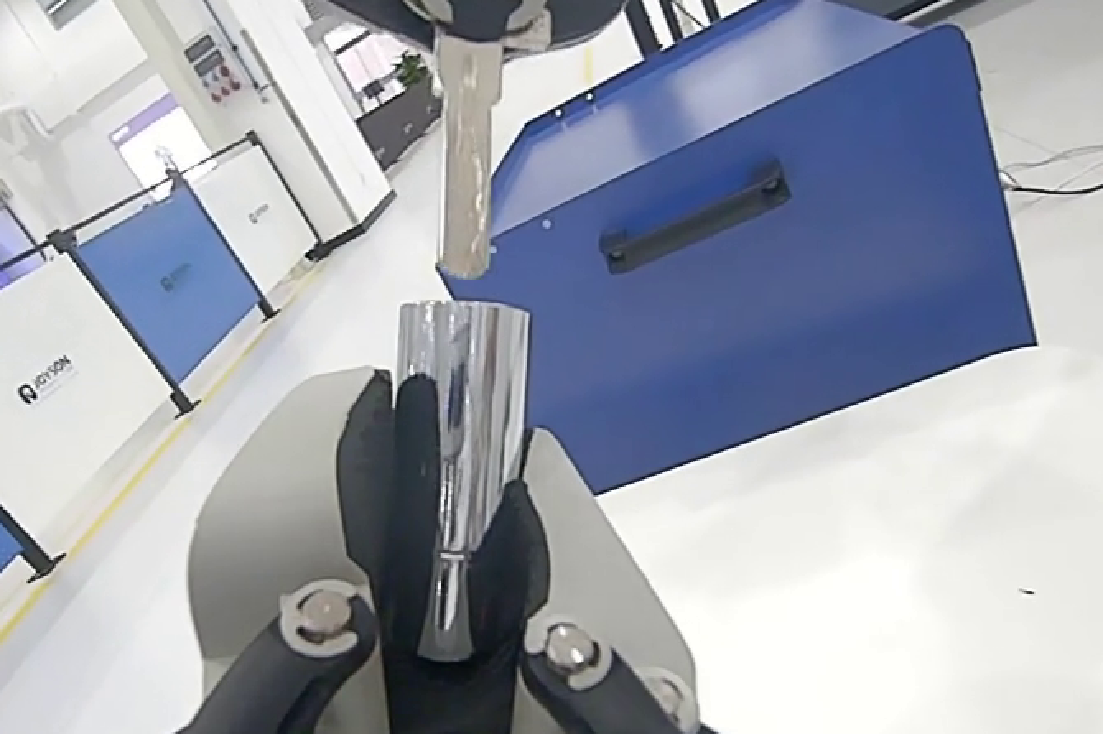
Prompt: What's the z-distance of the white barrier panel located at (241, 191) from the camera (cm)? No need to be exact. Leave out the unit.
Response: 590

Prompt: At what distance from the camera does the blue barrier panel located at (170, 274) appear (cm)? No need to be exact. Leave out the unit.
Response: 484

